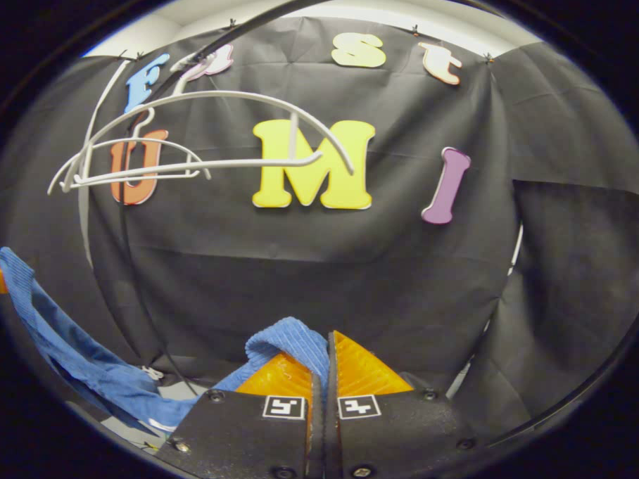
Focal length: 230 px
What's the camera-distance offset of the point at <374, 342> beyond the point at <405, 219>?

12.5cm behind.

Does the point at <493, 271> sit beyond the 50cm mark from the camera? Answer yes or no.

yes

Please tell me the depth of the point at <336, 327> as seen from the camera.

Roughly 77.2cm.

